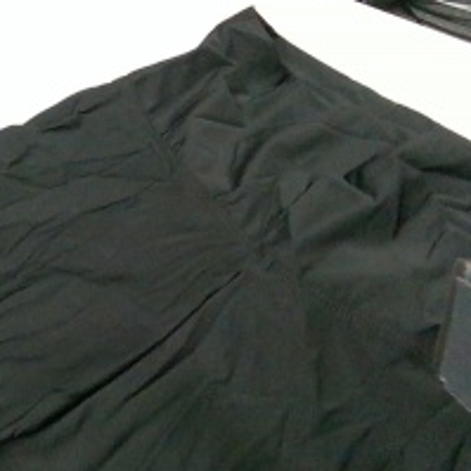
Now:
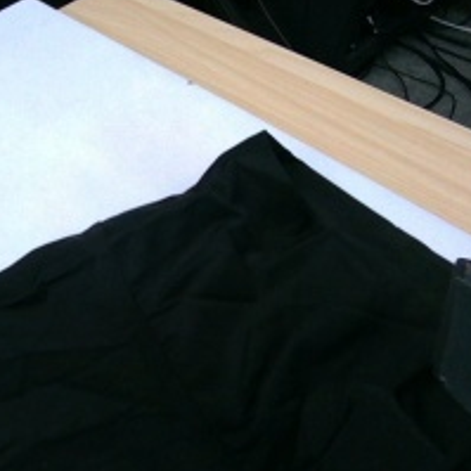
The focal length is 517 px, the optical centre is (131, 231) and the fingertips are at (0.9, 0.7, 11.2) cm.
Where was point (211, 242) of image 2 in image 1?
[210, 83]
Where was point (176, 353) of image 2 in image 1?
[183, 153]
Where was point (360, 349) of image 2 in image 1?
[321, 149]
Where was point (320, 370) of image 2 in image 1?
[290, 161]
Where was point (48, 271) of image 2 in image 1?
[84, 103]
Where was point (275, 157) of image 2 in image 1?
[262, 26]
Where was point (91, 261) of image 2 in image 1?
[117, 95]
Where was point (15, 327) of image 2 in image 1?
[59, 143]
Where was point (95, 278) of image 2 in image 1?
[120, 107]
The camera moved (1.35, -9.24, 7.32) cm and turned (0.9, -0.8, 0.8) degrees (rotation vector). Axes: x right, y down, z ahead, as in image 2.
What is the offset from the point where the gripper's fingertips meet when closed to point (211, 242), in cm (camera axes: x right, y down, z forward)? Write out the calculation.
In image 1: (210, 83)
Lens distortion: small
Without the rotation = (210, 83) rotated by (-0.9, 0.8, -0.8) degrees = (215, 90)
Parallax in y = 90 - 242 = -152 px
Pixels from centre = 90 - 231 = -141 px
Depth = (focal length * move down - pixels from centre * move ahead) / parallax = (517 * (-9.24) - (-141) * 7.32) / (-152) = (-4777.08 - (-1032.12)) / (-152) = -3744.96 / (-152) = 24.6 cm
Right of the camera = (x - centre x) * depth / focal length = (211 - 131) * 24.6 / 517 = 3.8 cm
Down from the camera = (y - centre y) * depth / focal length = (242 - 231) * 24.6 / 517 = 0.5 cm
Offset = (right, down, depth) - fingertips = (3.8, 0.5, 24.6) - (0.9, 0.7, 11.2) = (2.9, -0.2, 13.4) cm
If I closed now, would that point be between the fingertips? no
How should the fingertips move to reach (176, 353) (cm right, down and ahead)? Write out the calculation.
In image 1: (183, 153)
Lens distortion: small
Without the rotation = (183, 153) rotated by (-0.9, 0.8, -0.8) degrees = (189, 160)
Parallax in y = 160 - 353 = -193 px
Pixels from centre = 160 - 231 = -71 px
Depth = (focal length * move down - pixels from centre * move ahead) / parallax = (517 * (-9.24) - (-71) * 7.32) / (-193) = (-4777.08 - (-519.72)) / (-193) = -4257.36 / (-193) = 22.1 cm
Right of the camera = (x - centre x) * depth / focal length = (176 - 131) * 22.1 / 517 = 1.9 cm
Down from the camera = (y - centre y) * depth / focal length = (353 - 231) * 22.1 / 517 = 5.2 cm
Offset = (right, down, depth) - fingertips = (1.9, 5.2, 22.1) - (0.9, 0.7, 11.2) = (1.0, 4.5, 10.9) cm
If I closed now, would that point be between the fingertips? no
